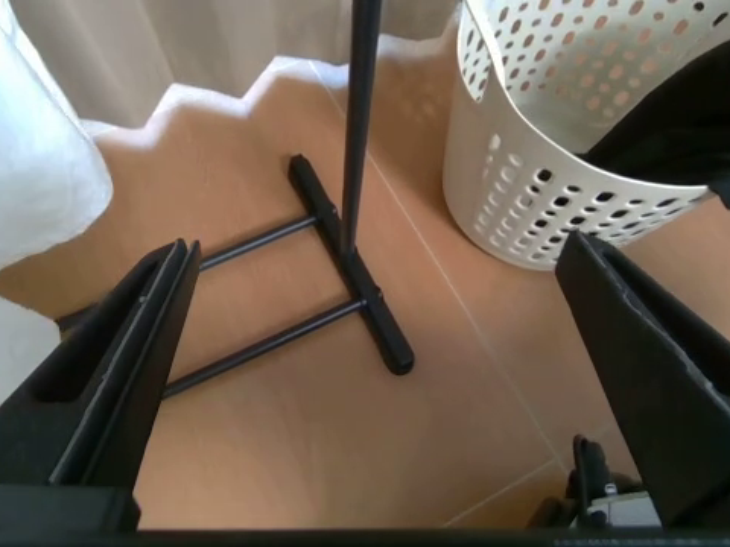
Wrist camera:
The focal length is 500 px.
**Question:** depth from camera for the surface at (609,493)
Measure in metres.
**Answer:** 0.502 m.

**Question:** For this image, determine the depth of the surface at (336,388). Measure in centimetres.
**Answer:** 75.5 cm.

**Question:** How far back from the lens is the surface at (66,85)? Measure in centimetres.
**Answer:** 73.6 cm.

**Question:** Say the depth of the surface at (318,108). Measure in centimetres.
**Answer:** 96.0 cm.

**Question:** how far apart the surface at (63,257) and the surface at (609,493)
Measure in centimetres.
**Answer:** 83.8 cm.

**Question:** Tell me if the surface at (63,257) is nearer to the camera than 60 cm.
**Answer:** No.

